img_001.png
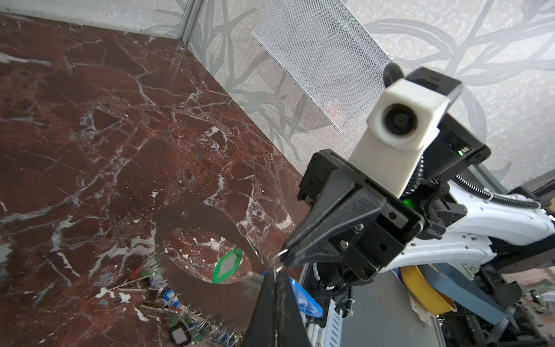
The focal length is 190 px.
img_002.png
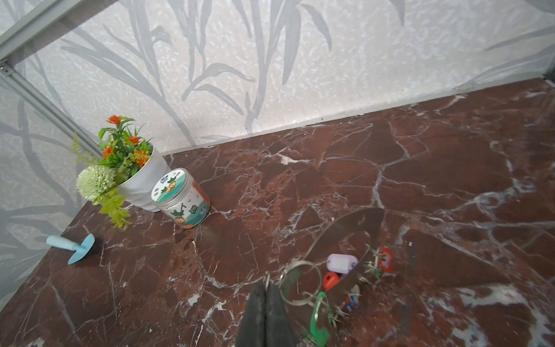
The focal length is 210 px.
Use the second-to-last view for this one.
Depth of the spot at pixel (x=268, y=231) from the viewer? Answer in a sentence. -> The camera is 441mm from the spot at pixel (x=268, y=231).
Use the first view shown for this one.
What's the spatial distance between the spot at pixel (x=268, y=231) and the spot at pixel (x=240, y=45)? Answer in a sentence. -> It comes to 567mm.
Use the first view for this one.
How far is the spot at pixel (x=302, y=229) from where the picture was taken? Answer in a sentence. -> It's 128mm away.
